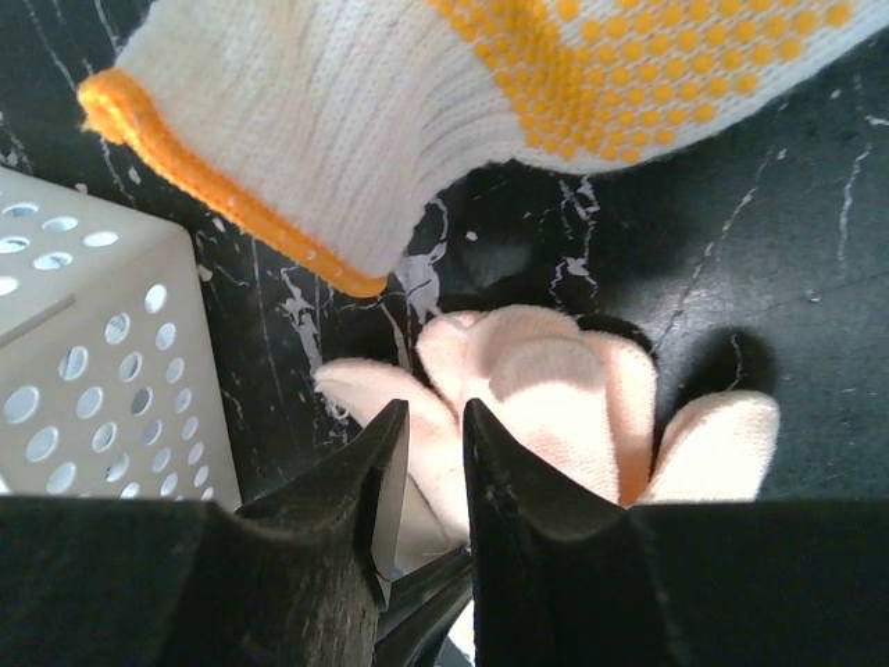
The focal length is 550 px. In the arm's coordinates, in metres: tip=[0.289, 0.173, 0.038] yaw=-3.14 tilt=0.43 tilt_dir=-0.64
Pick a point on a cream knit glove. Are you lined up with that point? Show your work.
Cream knit glove: pixel (313, 118)
Going straight down, the gripper lands at: (457, 373)
Offset right in the image ≈ -0.024 m
Offset up in the image ≈ 0.075 m
Image right, in the arm's axes = (cos(yaw), sin(yaw)) = (cos(-3.14), sin(-3.14)) = (-1.000, -0.002)
Image up, in the arm's axes = (-sin(yaw), cos(yaw)) = (0.002, -1.000)
Move = offset right * image right + offset up * image up = -0.024 * (-1.000, -0.002) + 0.075 * (0.002, -1.000) = (0.024, -0.075) m
Target = tip + move = (0.289, 0.173) + (0.024, -0.075) = (0.313, 0.098) m
Length of the move = sqrt(0.024^2 + (-0.075)^2) = 0.079 m
Lined up (within 0.02 m)? 0.079 >= 0.02, so no
